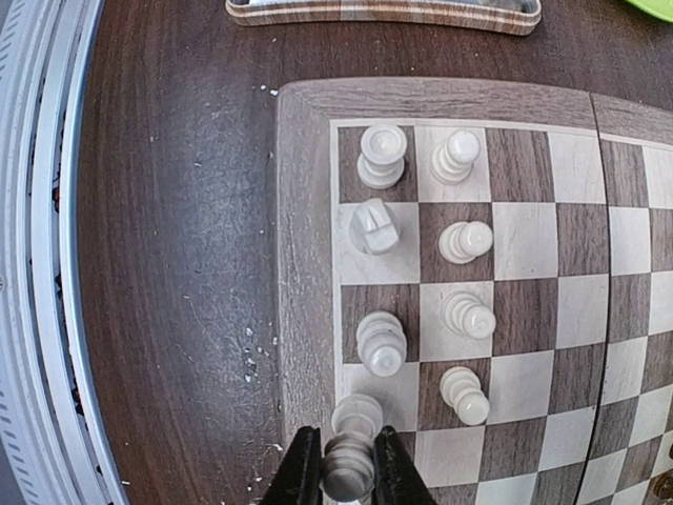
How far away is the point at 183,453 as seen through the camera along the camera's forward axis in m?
0.160

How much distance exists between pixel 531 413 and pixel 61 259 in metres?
0.256

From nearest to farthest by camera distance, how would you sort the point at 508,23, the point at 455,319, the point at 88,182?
the point at 455,319, the point at 508,23, the point at 88,182

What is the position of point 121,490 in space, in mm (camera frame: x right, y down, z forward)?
(-142, 155, 162)

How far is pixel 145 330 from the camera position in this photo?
162 millimetres

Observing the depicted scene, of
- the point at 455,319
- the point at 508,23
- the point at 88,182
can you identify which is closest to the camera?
the point at 455,319

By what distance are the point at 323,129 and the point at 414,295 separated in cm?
7.2

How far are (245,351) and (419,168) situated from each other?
0.112m

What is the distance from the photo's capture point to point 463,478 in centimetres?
12.9

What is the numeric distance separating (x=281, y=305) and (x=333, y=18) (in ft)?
0.466

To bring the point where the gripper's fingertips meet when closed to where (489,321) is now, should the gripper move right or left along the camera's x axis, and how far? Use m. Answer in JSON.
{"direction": "right", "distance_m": 0.044}

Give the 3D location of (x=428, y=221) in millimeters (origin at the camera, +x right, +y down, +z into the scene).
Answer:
(32, -11, 131)

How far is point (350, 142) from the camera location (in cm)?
13.3

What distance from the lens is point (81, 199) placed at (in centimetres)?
16.5

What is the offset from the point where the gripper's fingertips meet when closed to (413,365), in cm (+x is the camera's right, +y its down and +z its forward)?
(2.6, -1.0, 3.9)

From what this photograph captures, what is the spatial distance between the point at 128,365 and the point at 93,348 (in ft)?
0.089

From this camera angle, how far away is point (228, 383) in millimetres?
159

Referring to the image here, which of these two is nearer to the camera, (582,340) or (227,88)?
(582,340)

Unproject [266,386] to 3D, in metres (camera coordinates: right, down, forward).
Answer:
(-0.036, 0.065, 0.158)

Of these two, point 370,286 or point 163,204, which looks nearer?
point 370,286

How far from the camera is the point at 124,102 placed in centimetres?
16.5

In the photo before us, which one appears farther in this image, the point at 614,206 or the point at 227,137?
the point at 227,137

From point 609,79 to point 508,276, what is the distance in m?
0.145

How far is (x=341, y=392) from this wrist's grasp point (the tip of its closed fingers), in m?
0.040

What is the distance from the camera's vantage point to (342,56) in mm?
159

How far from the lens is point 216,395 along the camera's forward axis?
6.29 inches

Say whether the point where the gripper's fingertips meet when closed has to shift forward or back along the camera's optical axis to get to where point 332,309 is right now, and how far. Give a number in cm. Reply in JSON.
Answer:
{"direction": "forward", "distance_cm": 4.1}
